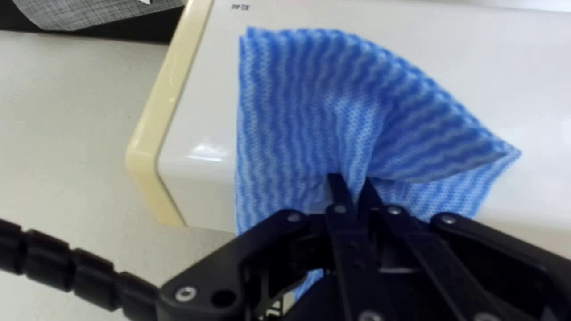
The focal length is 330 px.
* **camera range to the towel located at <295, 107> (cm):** 15
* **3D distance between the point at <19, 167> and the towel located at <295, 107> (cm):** 52
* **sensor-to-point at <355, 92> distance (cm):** 14
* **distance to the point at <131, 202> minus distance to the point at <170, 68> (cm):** 21
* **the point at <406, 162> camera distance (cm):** 15
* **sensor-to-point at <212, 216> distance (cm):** 23
